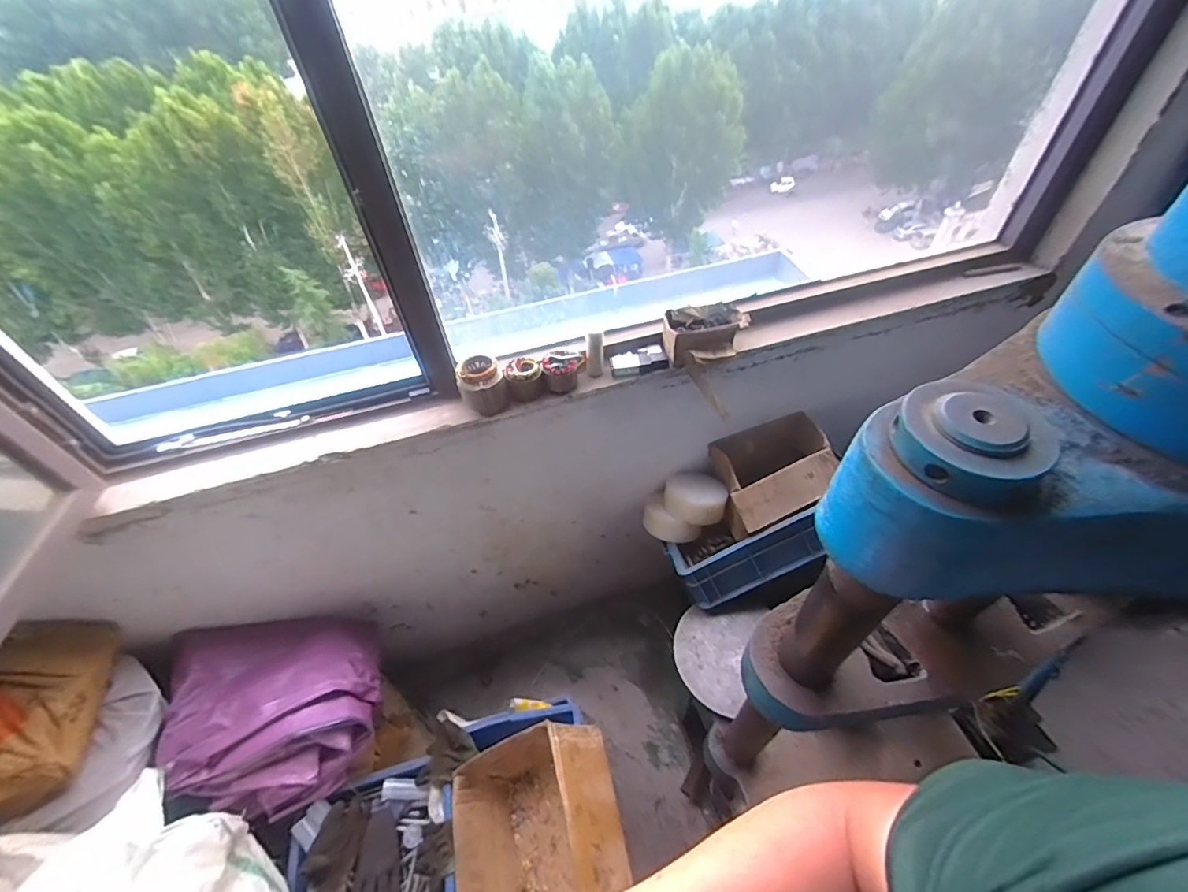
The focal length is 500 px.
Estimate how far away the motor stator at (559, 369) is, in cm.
100.2
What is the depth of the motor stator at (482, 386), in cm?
96.2
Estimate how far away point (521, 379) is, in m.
0.963
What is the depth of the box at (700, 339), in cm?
101.4
